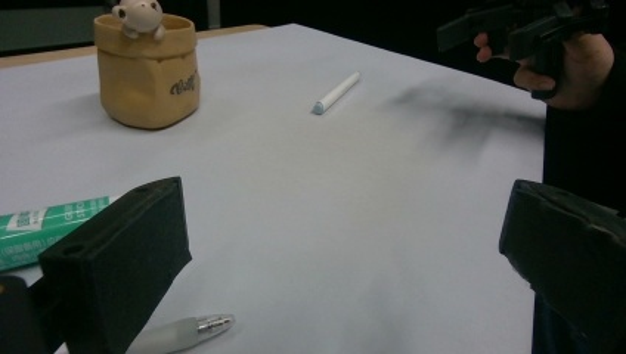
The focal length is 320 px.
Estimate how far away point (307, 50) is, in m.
0.54
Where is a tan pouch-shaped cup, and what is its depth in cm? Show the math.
Location: (146, 65)
Edges: (145, 34), (154, 128)
Size in pixels = sqrt((154 - 145)^2 + (128 - 34)^2) = 94 px
Real size: about 7.3 cm
Distance = focal length * real size / size in pixels = 320 * 7.3 / 94 = 24.9 cm
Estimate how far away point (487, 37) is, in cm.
35.2
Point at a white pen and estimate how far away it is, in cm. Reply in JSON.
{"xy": [340, 90], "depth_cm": 38.4}
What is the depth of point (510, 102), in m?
0.47
